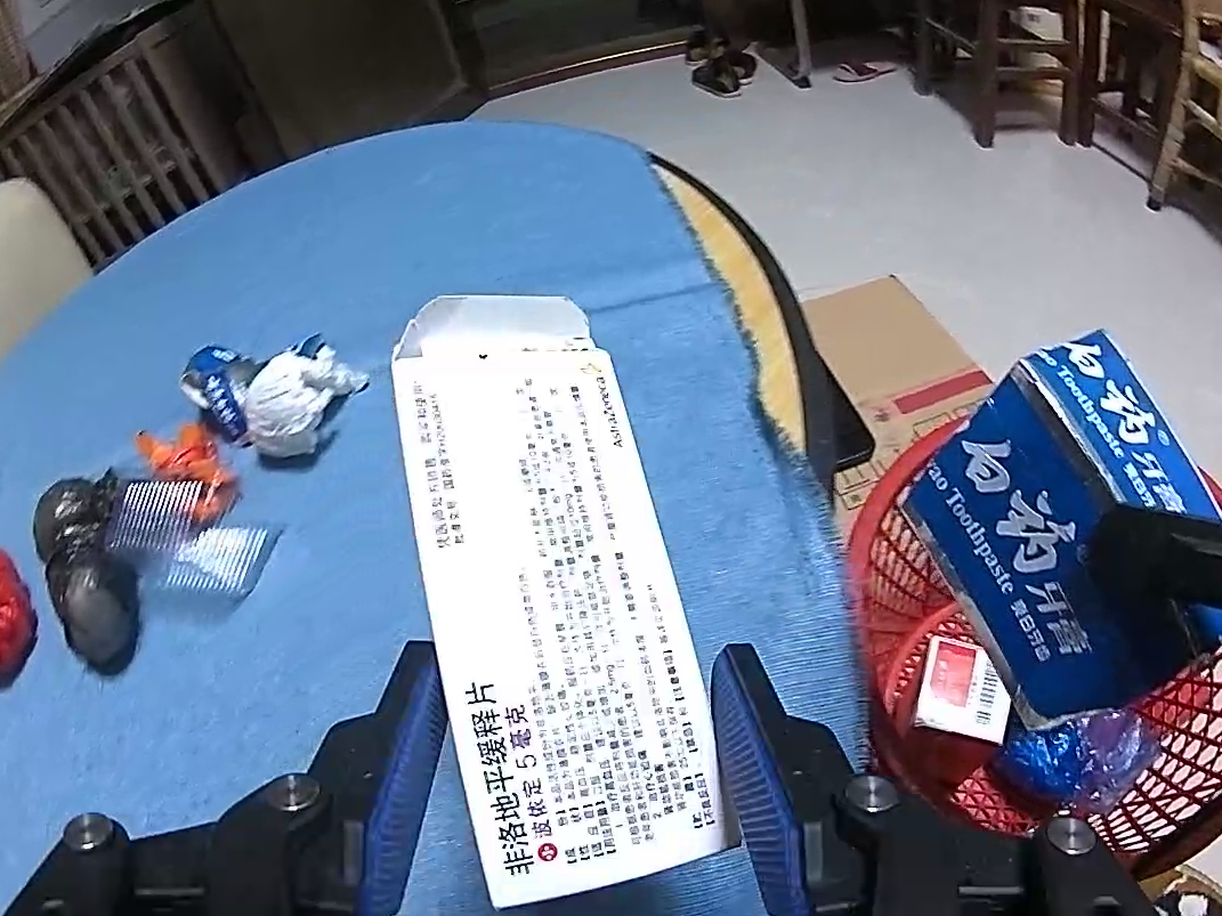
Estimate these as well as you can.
How far are the black wad near (82, 565) and the orange scrap near (187, 451) from each other?
Between the black wad near (82, 565) and the orange scrap near (187, 451), the distance is 3.7 inches.

How far are the white-blue crumple near (283, 402) and the toothpaste box near (1065, 543) from each other?
Between the white-blue crumple near (283, 402) and the toothpaste box near (1065, 543), the distance is 12.9 inches.

How far are the white medicine box near (558, 590) and the blue table near (345, 268) from each other?
Between the white medicine box near (558, 590) and the blue table near (345, 268), the distance is 16.8 inches.

